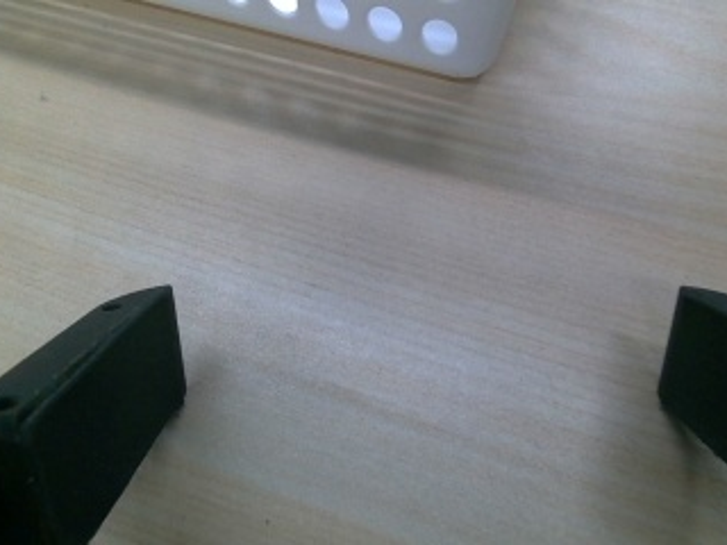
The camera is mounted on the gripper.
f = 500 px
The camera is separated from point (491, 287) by 109 mm.
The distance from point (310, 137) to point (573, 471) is 97 mm.
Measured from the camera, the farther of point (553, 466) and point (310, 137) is point (310, 137).
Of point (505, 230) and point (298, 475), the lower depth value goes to point (298, 475).
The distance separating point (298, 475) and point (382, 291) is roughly 41 mm.
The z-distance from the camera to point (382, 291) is 109 mm.
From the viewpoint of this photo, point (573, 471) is 91 mm away.
